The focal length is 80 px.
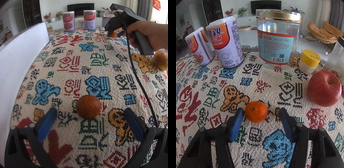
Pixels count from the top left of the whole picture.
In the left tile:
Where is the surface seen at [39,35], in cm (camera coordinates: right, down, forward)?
(-16.3, -17.0, 21.3)

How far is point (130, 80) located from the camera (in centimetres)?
14.2

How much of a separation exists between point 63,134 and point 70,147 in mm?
21

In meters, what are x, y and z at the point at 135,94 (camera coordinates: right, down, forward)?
(0.092, 0.019, 0.121)

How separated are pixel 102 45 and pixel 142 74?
0.508ft

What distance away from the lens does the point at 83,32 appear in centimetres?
34.2

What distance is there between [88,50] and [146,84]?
0.180 m

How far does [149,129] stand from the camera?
0.048 m

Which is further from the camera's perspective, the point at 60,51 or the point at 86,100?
the point at 60,51

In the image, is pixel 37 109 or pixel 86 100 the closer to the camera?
pixel 86 100

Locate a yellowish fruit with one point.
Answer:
(162, 62)

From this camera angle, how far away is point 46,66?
18.7 cm

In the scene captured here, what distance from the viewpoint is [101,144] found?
0.268 ft

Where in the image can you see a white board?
[14,72]

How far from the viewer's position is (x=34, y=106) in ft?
0.397

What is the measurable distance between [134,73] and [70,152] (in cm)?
19.0

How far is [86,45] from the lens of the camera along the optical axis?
0.240 m

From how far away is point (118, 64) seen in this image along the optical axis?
174 mm

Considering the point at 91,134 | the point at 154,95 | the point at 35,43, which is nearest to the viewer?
the point at 91,134
